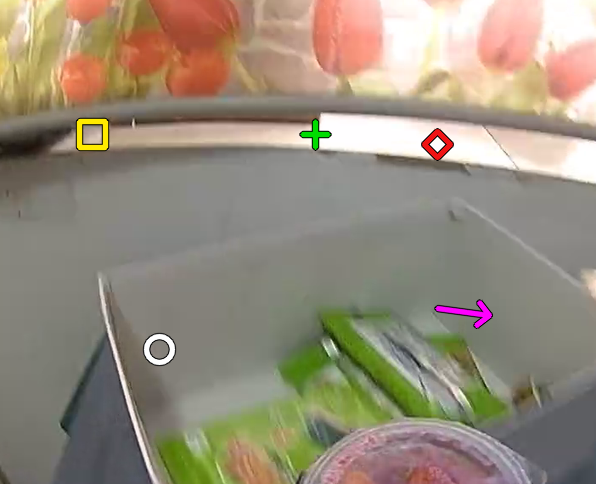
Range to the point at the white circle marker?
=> The camera is 35.4 centimetres from the point at the white circle marker.
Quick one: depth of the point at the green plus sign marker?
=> 52.5 centimetres, roughly.
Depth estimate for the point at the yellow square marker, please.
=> Around 53.0 centimetres.
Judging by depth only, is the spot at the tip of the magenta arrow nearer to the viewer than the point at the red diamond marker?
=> yes
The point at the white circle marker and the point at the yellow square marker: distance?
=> About 29.0 centimetres, straight-line.
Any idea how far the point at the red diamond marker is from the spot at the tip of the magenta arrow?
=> About 20.2 centimetres.
